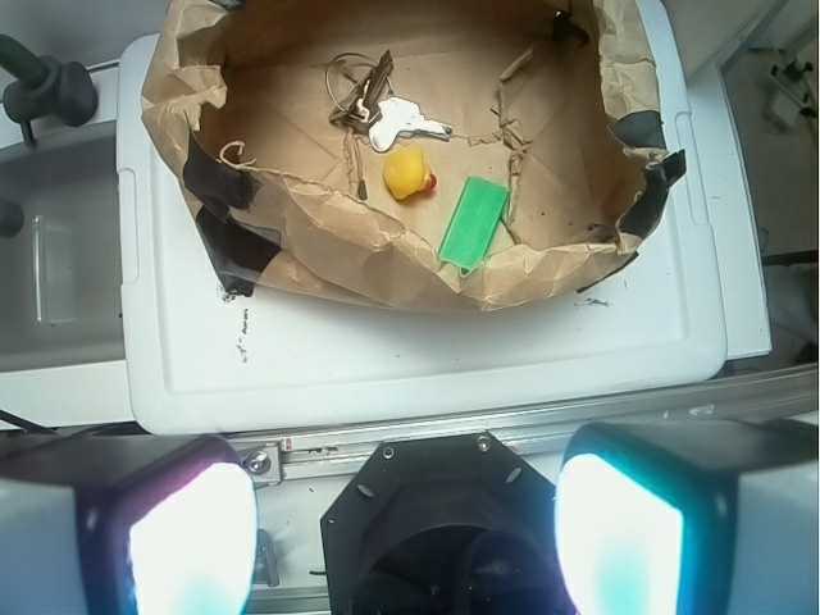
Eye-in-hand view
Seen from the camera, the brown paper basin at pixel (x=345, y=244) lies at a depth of 0.190 metres.
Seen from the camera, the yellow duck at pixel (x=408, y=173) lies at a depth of 0.271 metres.
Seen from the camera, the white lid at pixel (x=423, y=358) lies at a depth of 0.283 metres.
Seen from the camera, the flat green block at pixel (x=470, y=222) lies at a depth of 0.276 metres.
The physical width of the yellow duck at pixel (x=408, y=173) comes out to 0.029 metres.
